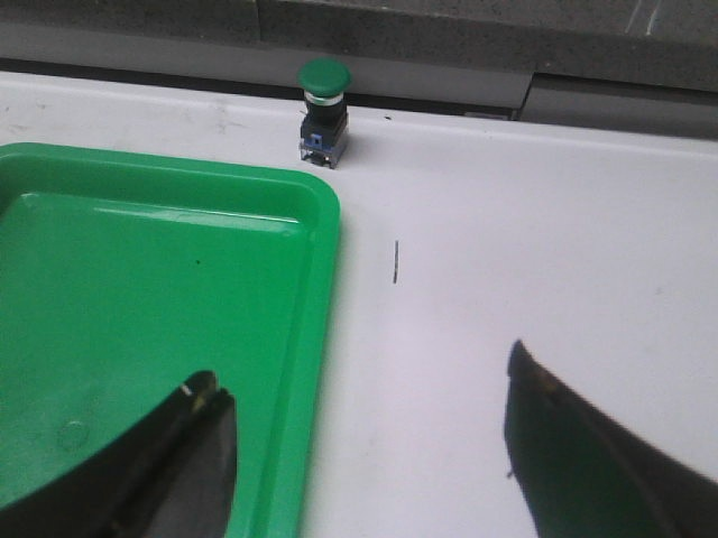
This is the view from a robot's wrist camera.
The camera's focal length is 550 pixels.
1. What two moves in the plane perpendicular to the gripper's axis would put the TCP in line with the green button? (Unit: mm) Leave out the unit. Positive means right and up.
-27, 51
2. How much further along its pointing direction must the tool tip go to reach the level of the green button? (Unit: mm) Leave out the unit.
317
